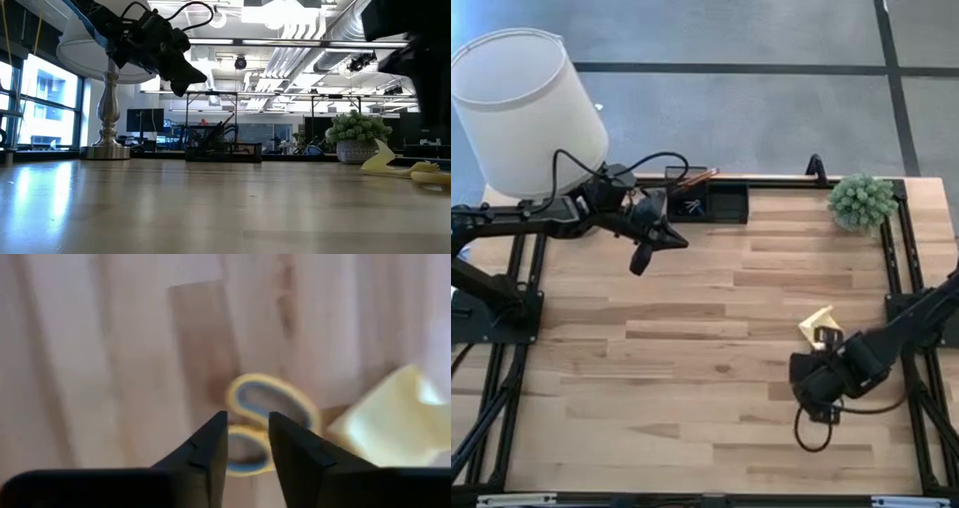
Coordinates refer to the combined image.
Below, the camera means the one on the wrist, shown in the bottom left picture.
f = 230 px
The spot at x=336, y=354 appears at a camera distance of 16.4 centimetres.
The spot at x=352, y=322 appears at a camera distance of 16.0 centimetres.
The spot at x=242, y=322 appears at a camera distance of 15.8 centimetres.
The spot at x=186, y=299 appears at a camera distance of 15.4 centimetres.
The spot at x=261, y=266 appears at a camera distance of 15.3 centimetres.
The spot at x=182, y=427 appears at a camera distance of 16.8 centimetres.
